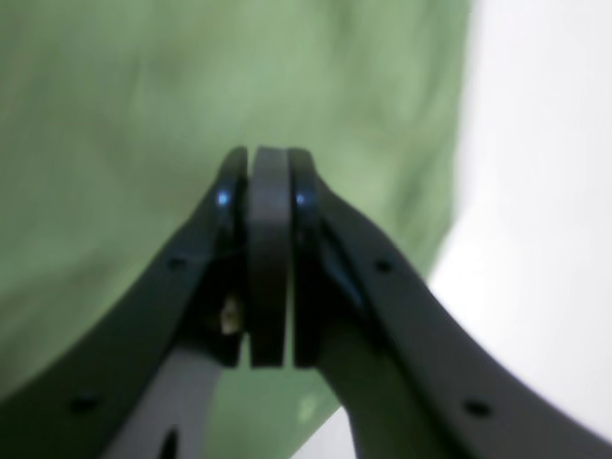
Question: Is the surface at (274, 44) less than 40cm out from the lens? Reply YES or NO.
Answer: YES.

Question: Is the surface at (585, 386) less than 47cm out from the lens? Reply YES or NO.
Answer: YES.

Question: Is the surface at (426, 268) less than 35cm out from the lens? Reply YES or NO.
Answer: YES.

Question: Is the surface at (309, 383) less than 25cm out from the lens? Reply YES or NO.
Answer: YES.

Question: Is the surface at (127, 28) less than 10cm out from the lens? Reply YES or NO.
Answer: NO.

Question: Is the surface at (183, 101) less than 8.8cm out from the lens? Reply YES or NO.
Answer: NO.

